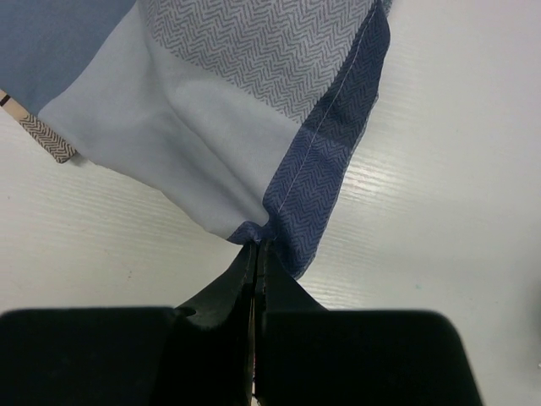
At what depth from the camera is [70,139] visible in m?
0.20

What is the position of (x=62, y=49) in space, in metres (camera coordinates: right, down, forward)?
(-0.124, -0.092, 0.195)

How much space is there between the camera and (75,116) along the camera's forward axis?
0.20 metres

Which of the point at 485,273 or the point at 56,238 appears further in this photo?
the point at 485,273

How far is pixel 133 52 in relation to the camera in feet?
0.64

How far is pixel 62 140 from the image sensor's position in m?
0.20

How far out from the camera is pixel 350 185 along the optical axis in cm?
22.0

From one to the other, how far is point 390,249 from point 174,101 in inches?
6.52

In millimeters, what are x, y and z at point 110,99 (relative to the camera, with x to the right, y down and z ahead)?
(-95, -62, 195)

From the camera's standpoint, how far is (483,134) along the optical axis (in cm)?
22.7

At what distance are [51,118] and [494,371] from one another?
34.7cm

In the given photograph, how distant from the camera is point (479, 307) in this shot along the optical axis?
23.9cm

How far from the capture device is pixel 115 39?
0.20 m

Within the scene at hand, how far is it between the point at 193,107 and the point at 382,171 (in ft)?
0.41

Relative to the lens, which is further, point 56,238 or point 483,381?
point 483,381

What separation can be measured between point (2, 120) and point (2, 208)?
0.175 feet

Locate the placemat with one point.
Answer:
[254, 101]
